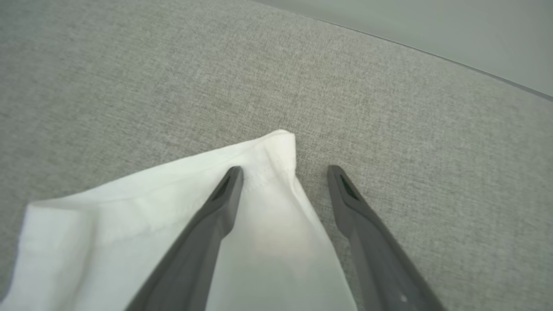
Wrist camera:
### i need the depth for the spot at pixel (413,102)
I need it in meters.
0.130

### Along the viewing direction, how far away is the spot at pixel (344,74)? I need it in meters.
0.131

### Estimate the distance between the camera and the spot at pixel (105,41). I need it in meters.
0.129

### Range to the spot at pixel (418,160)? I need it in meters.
0.118

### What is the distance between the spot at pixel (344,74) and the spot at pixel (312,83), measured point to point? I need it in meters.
0.022

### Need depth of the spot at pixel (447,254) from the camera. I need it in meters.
0.107

